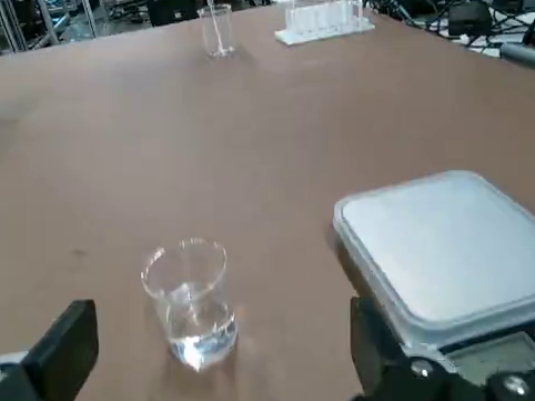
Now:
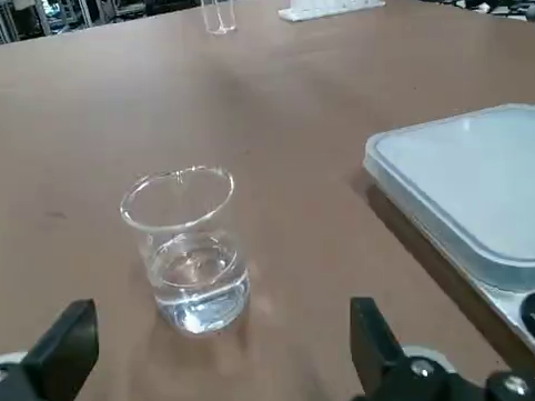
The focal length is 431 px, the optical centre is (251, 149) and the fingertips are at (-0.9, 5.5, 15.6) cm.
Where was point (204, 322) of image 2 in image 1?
[203, 356]
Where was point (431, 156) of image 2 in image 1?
[384, 223]
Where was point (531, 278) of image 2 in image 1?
[439, 336]
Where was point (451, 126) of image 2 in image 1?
[406, 192]
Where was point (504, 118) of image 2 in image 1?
[449, 186]
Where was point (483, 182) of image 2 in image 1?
[419, 252]
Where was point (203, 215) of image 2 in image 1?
[205, 285]
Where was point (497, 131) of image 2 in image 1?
[440, 201]
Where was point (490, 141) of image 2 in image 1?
[433, 210]
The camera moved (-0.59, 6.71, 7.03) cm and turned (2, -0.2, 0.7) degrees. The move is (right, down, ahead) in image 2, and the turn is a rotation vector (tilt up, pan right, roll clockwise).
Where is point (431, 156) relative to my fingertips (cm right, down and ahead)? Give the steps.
Same point in image 1: (384, 223)
Lens distortion: small
Without the rotation = (384, 223) rotated by (-2, 0.2, -0.7) degrees = (388, 237)
Shift in y = 237 − 156 = 81 px
Pixels from centre = 237 − 149 = 88 px
Depth = (focal length × move down − pixels from centre × move ahead) ÷ shift = (431 × 6.71 − 88 × 7.03) ÷ 81 = (2892.01 − 618.64) ÷ 81 = 2273.37 ÷ 81 = 28.1 cm
Right of the camera = (x − centre x) × depth ÷ focal length = (431 − 251) × 28.1 ÷ 431 = 11.7 cm
Down from the camera = (y − centre y) × depth ÷ focal length = (156 − 149) × 28.1 ÷ 431 = 0.5 cm
From the fingertips = (right, down, depth) − fingertips = (11.7, 0.5, 28.1) − (-0.9, 5.5, 15.6) = (12.6, -5.0, 12.5) cm
Between the fingers? no
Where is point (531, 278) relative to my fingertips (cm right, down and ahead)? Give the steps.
Same point in image 1: (439, 336)
Lens distortion: small
Without the rotation = (439, 336) rotated by (-2, 0.2, -0.7) degrees = (446, 352)
Shift in x = 446 − 531 = -85 px
Pixels from centre = 446 − 251 = 195 px
Depth = (focal length × move right − pixels from centre × move ahead) ÷ shift = (431 × (-0.59) − 195 × 7.03) ÷ (-85) = (-254.29 − 1370.85) ÷ (-85) = -1625.14 ÷ (-85) = 19.1 cm
Right of the camera = (x − centre x) × depth ÷ focal length = (531 − 251) × 19.1 ÷ 431 = 12.4 cm
Down from the camera = (y − centre y) × depth ÷ focal length = (278 − 149) × 19.1 ÷ 431 = 5.7 cm
From the fingertips = (right, down, depth) − fingertips = (12.4, 5.7, 19.1) − (-0.9, 5.5, 15.6) = (13.3, 0.2, 3.5) cm
Between the fingers? no
